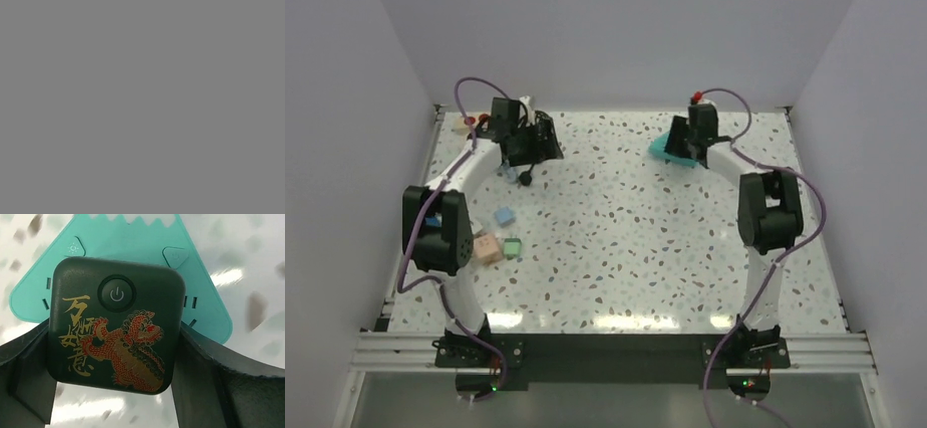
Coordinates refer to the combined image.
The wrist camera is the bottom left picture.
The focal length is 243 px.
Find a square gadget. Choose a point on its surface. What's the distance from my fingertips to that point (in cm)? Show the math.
Where the fingertips would meet: at (113, 320), depth ≈ 14.9 cm
Square gadget: at (116, 324), depth ≈ 10.0 cm
Ahead = object depth − fingertip depth = 10.0 − 14.9 = -4.9 cm
Right of the fingertips ≈ 0.2 cm
Down from the fingertips ≈ -0.4 cm
Straight-line distance = √(ahead² + right² + down²) = √((-4.9)² + 0.2² + (-0.4)²) = 4.9 cm
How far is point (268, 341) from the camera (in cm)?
17.5
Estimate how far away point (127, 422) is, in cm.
20.1
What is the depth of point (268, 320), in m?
0.17
